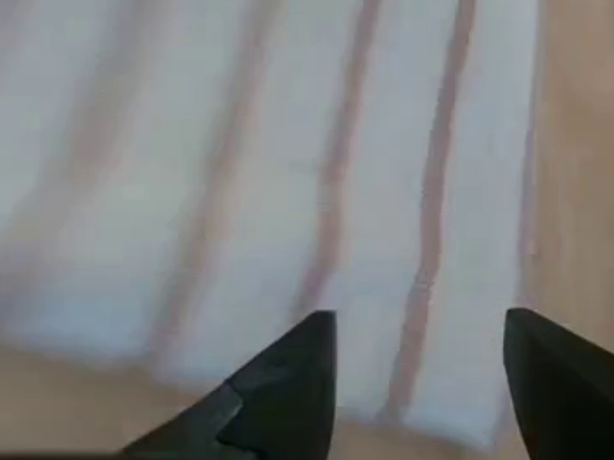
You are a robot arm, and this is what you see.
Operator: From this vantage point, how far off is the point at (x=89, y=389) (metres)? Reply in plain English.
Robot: From the lens, the point at (x=89, y=389) is about 0.138 metres away.
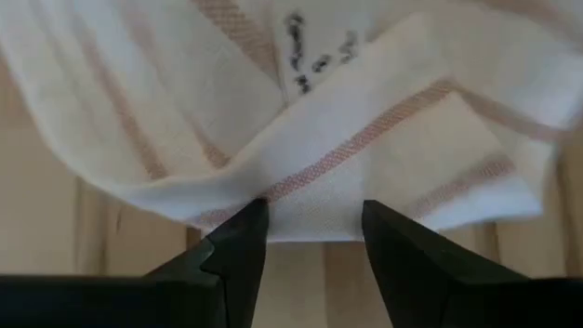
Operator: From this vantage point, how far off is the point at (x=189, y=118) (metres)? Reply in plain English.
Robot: From the lens, the point at (x=189, y=118) is about 0.109 metres away.
